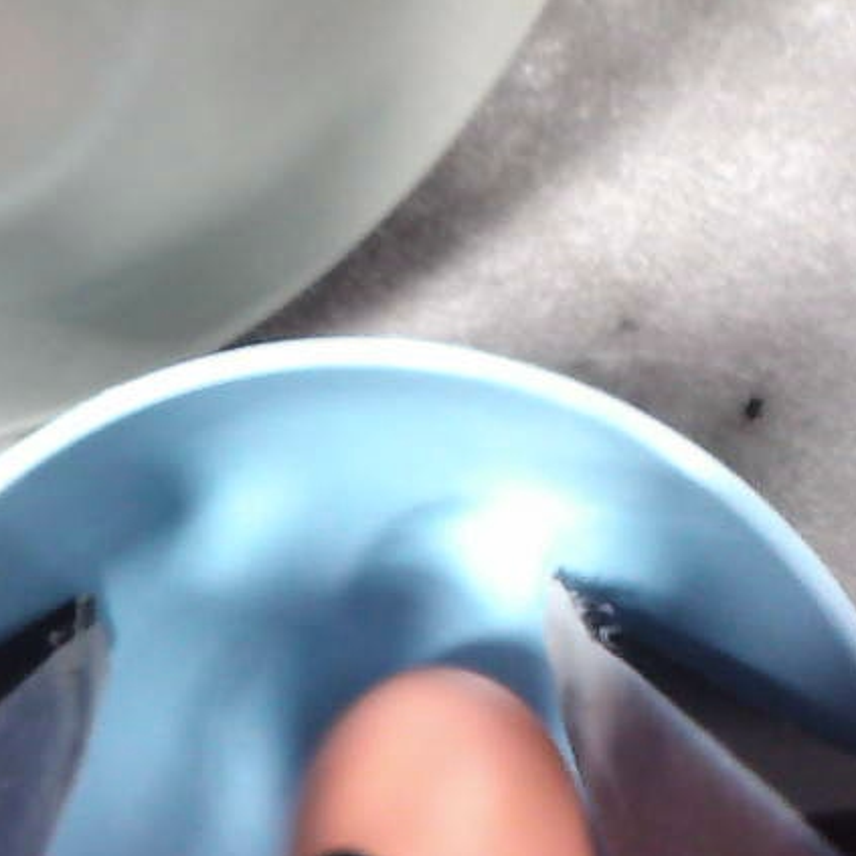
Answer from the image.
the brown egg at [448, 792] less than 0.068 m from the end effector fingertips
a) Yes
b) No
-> a)
